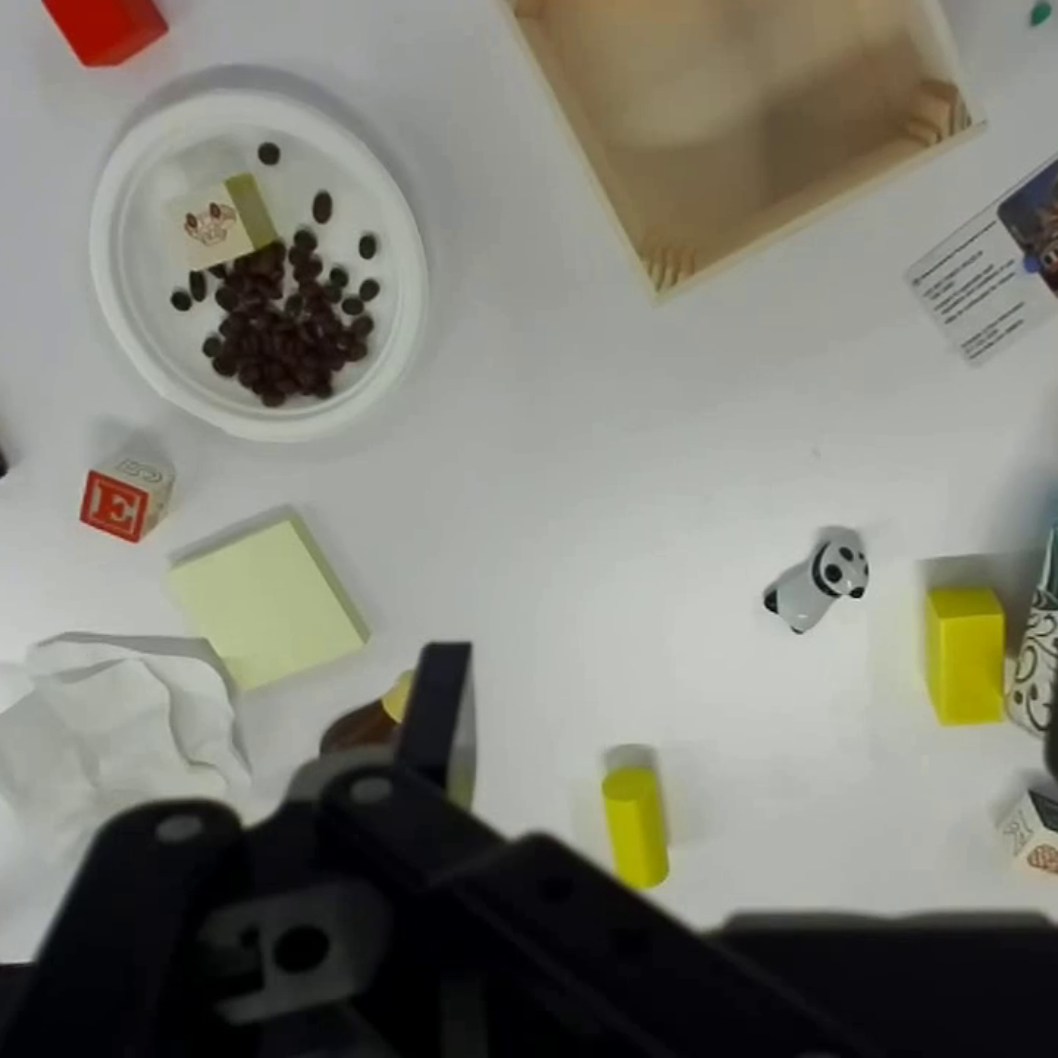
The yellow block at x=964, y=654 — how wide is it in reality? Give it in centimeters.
3.5 centimeters, roughly.
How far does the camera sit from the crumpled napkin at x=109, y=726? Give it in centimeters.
It's about 60.3 centimeters away.
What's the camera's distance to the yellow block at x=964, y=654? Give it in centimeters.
49.8 centimeters or so.
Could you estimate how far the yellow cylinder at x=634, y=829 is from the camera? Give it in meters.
It's about 0.568 meters away.
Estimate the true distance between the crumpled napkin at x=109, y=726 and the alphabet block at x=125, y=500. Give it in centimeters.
Around 16.1 centimeters, point to point.
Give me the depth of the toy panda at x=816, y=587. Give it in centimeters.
That's 52.4 centimeters.
